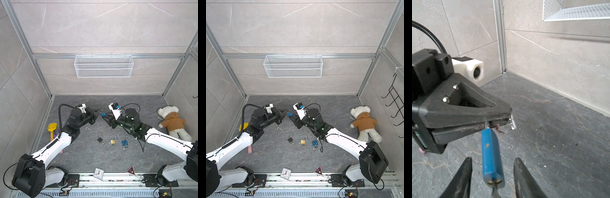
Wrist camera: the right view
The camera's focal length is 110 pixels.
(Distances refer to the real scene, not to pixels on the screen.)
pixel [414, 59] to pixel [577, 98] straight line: 22.9 inches
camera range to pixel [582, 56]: 17.9 inches
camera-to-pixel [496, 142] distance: 3.7 inches
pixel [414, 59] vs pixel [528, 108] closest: pixel [414, 59]
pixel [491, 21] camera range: 24.5 inches
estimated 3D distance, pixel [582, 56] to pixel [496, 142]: 19.1 inches
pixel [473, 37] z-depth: 23.0 inches
